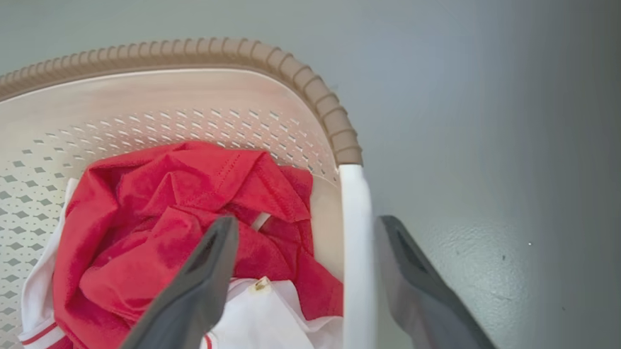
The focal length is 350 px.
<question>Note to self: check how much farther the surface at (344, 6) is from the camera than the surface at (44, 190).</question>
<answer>4.4 centimeters</answer>
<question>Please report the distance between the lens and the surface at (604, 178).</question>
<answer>22.9 centimeters</answer>
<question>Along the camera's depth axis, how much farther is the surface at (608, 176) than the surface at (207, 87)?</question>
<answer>4.8 centimeters</answer>
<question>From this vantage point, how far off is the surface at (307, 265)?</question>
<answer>24.6 centimeters</answer>
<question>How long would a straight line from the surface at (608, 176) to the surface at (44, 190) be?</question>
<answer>40.1 centimeters</answer>
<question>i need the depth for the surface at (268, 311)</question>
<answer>20.8 centimeters</answer>
